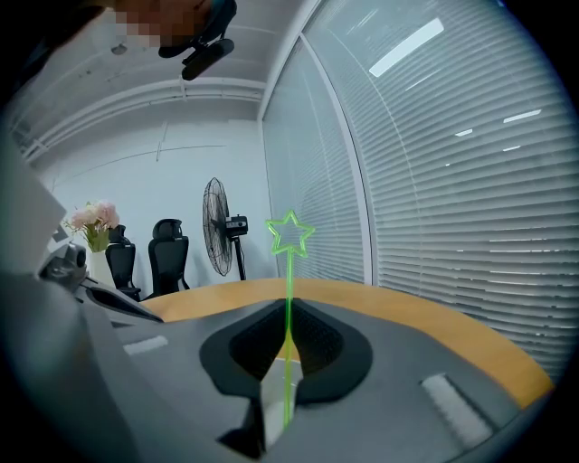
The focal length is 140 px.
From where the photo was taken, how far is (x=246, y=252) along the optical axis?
1.613 metres

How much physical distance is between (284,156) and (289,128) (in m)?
0.228

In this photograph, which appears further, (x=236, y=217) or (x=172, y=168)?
(x=172, y=168)

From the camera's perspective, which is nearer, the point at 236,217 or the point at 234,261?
the point at 236,217

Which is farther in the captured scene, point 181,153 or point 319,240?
point 181,153

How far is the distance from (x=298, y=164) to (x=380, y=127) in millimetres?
595

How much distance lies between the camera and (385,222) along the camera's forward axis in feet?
1.322

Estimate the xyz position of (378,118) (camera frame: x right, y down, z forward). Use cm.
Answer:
(30.3, -38.8, 33.9)

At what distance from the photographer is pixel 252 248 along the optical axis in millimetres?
1632

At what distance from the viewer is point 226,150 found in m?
1.564

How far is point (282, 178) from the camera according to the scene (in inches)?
45.01

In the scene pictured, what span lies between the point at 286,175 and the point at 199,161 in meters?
1.262

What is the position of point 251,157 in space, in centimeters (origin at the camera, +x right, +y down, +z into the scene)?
(-51.1, -98.4, 166.8)

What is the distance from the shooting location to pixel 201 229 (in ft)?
4.771

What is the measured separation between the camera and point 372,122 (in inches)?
14.39

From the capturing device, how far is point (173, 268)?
1003 millimetres

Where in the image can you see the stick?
[289,298]

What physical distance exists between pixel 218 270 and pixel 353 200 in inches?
35.58
